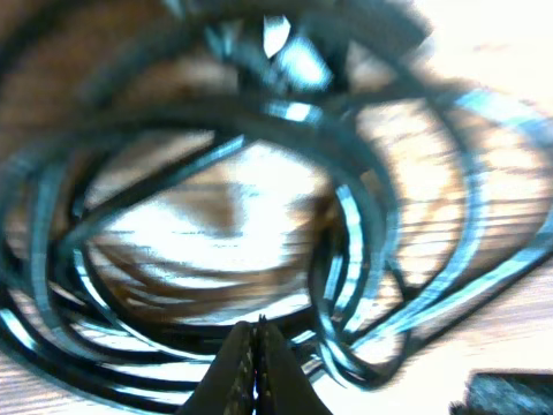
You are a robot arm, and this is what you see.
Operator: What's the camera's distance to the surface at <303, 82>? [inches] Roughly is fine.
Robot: 3
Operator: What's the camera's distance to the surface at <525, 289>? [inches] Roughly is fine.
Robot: 6
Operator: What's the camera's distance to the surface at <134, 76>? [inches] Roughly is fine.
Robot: 3
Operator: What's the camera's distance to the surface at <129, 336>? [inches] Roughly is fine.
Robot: 4
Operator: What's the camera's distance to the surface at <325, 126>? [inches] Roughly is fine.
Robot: 4
